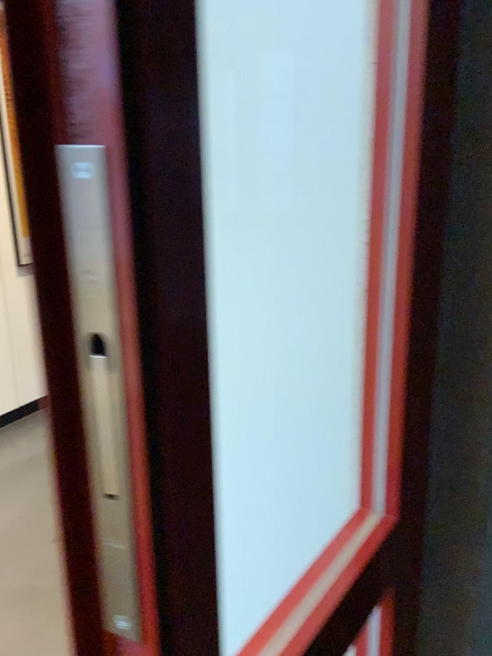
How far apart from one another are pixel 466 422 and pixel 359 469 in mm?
177

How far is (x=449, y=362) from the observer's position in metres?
0.95

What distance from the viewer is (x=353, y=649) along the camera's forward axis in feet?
3.27

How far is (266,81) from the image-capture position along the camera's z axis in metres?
1.17

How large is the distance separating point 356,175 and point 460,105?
1.00 ft

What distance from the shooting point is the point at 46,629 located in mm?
2278

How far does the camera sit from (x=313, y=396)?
4.20 ft

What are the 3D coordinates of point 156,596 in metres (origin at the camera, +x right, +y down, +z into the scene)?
(-0.07, 0.20, 0.52)

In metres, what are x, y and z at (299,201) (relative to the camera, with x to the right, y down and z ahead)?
(0.09, -0.21, 1.19)

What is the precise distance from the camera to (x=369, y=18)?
97cm

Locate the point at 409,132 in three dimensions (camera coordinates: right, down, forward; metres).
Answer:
(0.18, -0.22, 0.80)

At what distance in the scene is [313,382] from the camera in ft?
4.19

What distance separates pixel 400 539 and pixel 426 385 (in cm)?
21

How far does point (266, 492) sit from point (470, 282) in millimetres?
588

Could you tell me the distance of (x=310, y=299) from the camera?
1.24m

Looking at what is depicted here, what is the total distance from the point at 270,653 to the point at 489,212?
0.58m

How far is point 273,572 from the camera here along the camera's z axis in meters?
1.35

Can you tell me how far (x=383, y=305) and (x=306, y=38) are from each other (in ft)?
1.63
